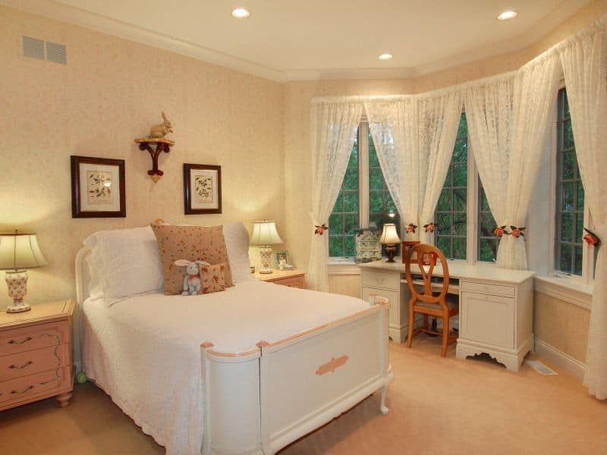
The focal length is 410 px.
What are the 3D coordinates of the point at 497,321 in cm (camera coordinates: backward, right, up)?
(-333, 159, -77)

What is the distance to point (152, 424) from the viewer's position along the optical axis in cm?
213

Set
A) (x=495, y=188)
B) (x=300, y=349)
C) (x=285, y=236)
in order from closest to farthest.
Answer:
1. (x=300, y=349)
2. (x=495, y=188)
3. (x=285, y=236)

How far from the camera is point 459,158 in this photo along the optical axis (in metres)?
4.29

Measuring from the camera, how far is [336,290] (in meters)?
4.65

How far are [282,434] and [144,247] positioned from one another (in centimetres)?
170

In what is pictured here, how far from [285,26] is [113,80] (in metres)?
1.47

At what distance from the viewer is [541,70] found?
11.0 ft

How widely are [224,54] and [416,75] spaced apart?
206 cm

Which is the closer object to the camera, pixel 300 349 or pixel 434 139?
pixel 300 349

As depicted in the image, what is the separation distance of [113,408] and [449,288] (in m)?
2.80

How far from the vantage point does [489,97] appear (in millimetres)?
3842

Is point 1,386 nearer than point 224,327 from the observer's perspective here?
No

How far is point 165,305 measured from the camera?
2.51 meters

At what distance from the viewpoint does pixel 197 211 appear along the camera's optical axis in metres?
3.84

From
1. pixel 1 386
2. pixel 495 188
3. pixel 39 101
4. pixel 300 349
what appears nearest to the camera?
pixel 300 349

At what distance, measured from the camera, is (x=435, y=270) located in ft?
12.1

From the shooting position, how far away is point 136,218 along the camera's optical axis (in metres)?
3.43

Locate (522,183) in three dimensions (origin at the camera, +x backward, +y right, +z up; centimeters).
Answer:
(-356, 191, 39)

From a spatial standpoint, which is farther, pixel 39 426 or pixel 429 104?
pixel 429 104

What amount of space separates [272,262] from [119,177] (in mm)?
1803

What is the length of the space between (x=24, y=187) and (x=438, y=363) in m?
3.46

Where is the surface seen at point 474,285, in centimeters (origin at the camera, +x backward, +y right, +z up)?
(-342, 144, -49)
